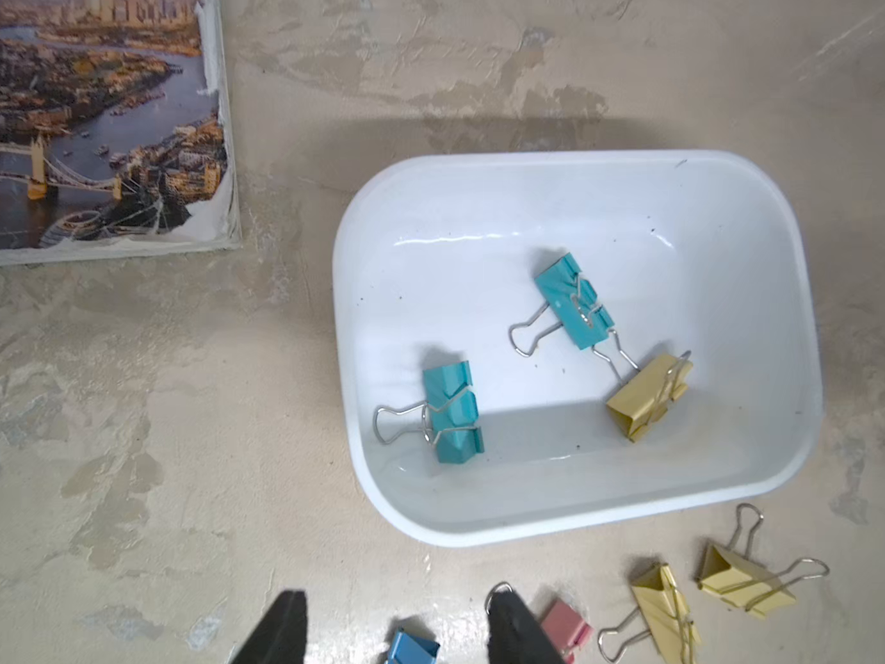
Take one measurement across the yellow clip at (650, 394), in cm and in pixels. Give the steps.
Actual size ≈ 5.5 cm
Edges: (618, 425), (688, 358)
Size in pixels = √((688 − 618)² + (425 − 358)²) = 97 px
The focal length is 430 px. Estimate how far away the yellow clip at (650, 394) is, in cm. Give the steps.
Depth = focal length × actual size ÷ size in pixels = 430 × 5.5 ÷ 97 = 24.4 cm
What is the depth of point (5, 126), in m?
0.207
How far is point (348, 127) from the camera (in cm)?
24.5
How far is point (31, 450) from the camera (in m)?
0.215
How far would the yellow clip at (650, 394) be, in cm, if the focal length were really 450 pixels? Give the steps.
Depth = focal length × actual size ÷ size in pixels = 450 × 5.5 ÷ 97 = 25.5 cm
